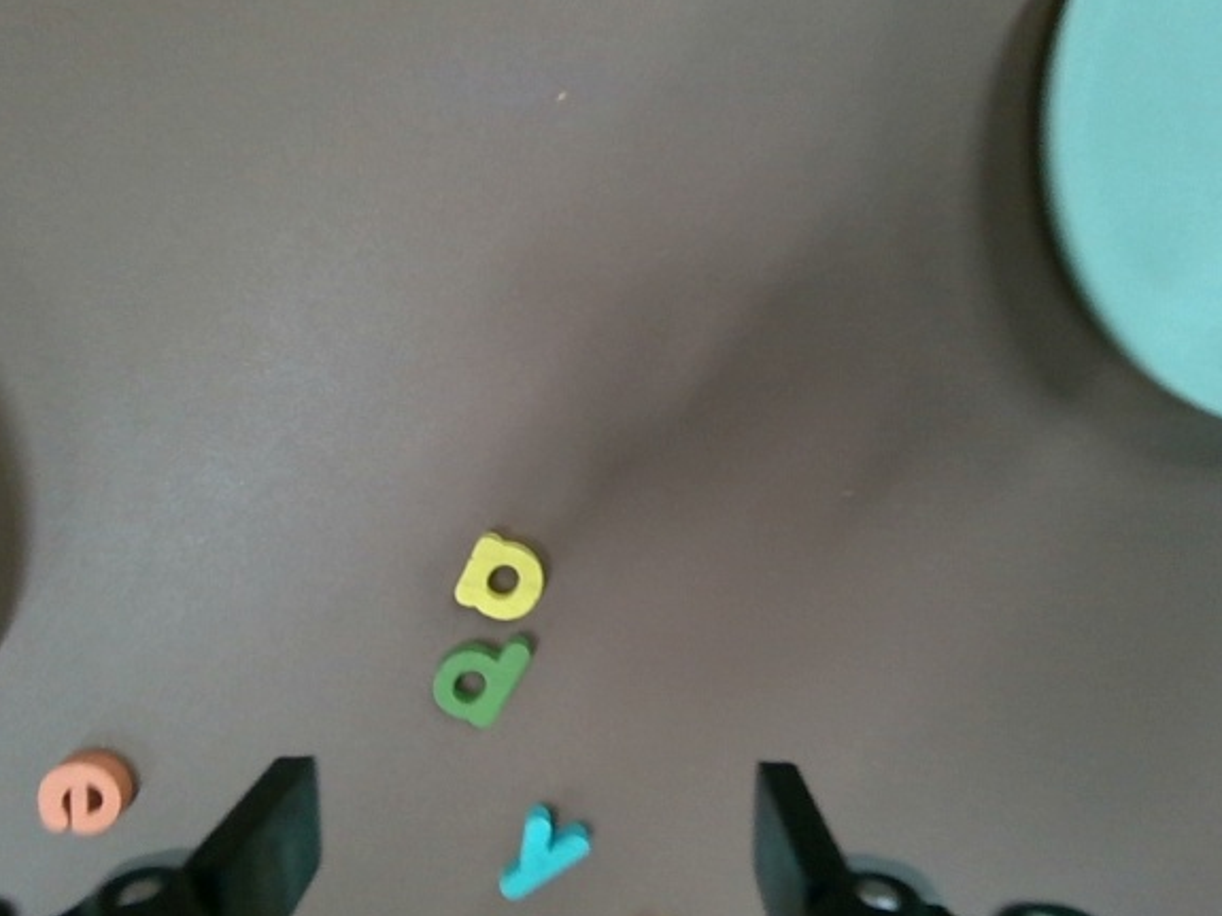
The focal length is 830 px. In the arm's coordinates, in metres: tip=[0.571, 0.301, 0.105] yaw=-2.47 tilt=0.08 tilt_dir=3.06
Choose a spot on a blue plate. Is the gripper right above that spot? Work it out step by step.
Blue plate: at (1157, 117)
Going straight down, the gripper lands at: (541, 610)
Error right in the image ≈ 0.194 m
Error up in the image ≈ 0.155 m
Image right, in the arm's axes = (cos(yaw), sin(yaw)) = (cos(-2.47), sin(-2.47)) = (-0.783, -0.622)
Image up, in the arm's axes = (-sin(yaw), cos(yaw)) = (0.622, -0.783)
Move = error right × image right + error up × image up = 0.194 × (-0.783, -0.622) + 0.155 × (0.622, -0.783) = (-0.055, -0.242) m
Target = tip + move = (0.571, 0.301) + (-0.055, -0.242) = (0.516, 0.059) m
Length of the move = √((-0.055)² + (-0.242)²) = 0.248 m
Lined up (within 0.02 m)? 0.248 ≥ 0.02, so no
